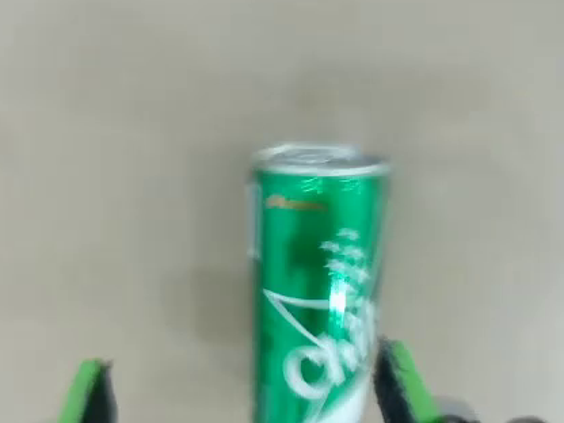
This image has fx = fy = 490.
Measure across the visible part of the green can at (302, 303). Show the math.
Actual size ≈ 4.8 cm
Edges: (255, 303), (376, 303)
Apparent size = 376 − 255 = 121 px
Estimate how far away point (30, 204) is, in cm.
22.2
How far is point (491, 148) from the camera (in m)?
0.20
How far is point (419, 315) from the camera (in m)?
0.22
